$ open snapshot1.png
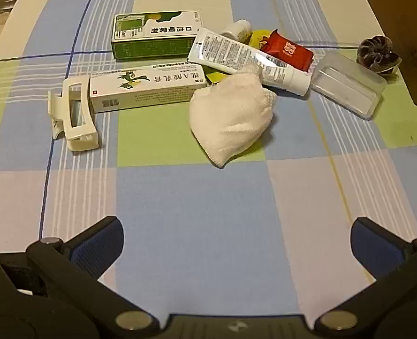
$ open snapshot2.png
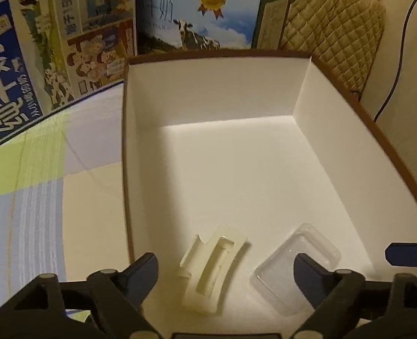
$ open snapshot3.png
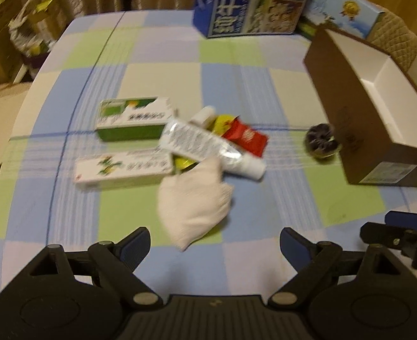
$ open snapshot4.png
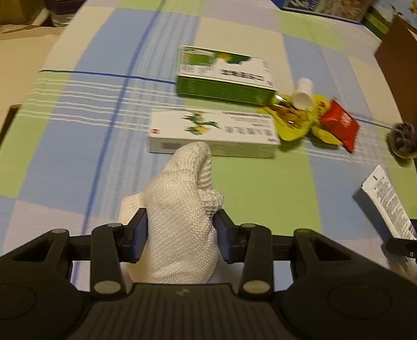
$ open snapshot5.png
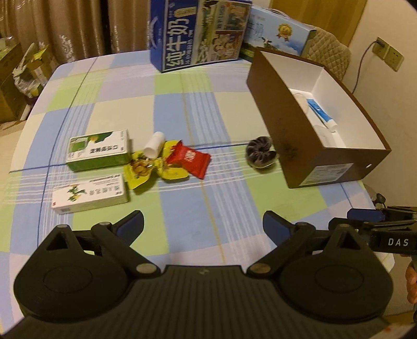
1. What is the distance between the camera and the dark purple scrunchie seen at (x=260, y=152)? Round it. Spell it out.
Thirty-three centimetres.
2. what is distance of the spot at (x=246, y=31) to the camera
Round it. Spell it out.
Fifty-three centimetres.
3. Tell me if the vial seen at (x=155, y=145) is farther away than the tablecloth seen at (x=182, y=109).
No.
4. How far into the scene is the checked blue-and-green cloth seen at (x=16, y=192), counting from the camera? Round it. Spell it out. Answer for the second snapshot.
Thirty-one centimetres.
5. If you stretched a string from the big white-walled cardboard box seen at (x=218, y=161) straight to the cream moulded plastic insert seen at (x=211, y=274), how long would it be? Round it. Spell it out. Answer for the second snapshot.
Sixteen centimetres.
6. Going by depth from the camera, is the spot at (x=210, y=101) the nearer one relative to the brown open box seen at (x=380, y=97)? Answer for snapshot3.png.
Yes.
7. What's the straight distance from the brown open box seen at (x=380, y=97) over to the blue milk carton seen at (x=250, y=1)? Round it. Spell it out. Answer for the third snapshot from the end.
Forty-three centimetres.
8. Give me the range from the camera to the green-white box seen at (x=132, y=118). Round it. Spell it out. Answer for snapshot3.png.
Thirty-one centimetres.
